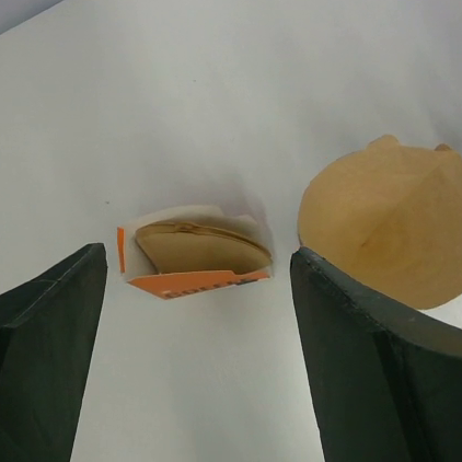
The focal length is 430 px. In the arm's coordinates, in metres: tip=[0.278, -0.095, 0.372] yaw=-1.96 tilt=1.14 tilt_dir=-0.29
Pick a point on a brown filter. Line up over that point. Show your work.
Brown filter: at (397, 214)
Where the gripper would land: (266, 299)
Gap right in the picture ≈ 0.104 m
Gap up in the picture ≈ 0.049 m
Picture right, in the arm's axes = (cos(yaw), sin(yaw)) = (cos(-1.96), sin(-1.96)) = (-0.379, -0.925)
Picture up, in the arm's axes = (-sin(yaw), cos(yaw)) = (0.925, -0.379)
Move = gap right × picture right + gap up × picture up = 0.104 × (-0.379, -0.925) + 0.049 × (0.925, -0.379) = (0.006, -0.115) m
Target = tip + move = (0.278, -0.095) + (0.006, -0.115) = (0.284, -0.210) m
Length of the move = √(0.006² + (-0.115)²) = 0.115 m
Already lined up (within 0.02 m)? 0.115 ≥ 0.02, so no
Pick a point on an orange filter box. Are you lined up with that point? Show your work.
Orange filter box: at (139, 274)
Where the gripper would land: (266, 299)
Gap right in the picture ≈ -0.112 m
Gap up in the picture ≈ 0.021 m
Picture right, in the arm's axes = (cos(yaw), sin(yaw)) = (cos(-1.96), sin(-1.96)) = (-0.379, -0.925)
Picture up, in the arm's axes = (-sin(yaw), cos(yaw)) = (0.925, -0.379)
Move = gap right × picture right + gap up × picture up = -0.112 × (-0.379, -0.925) + 0.021 × (0.925, -0.379) = (0.062, 0.096) m
Target = tip + move = (0.278, -0.095) + (0.062, 0.096) = (0.340, 0.001) m
Length of the move = √(0.062² + 0.096²) = 0.114 m
Lined up (within 0.02 m)? 0.114 ≥ 0.02, so no
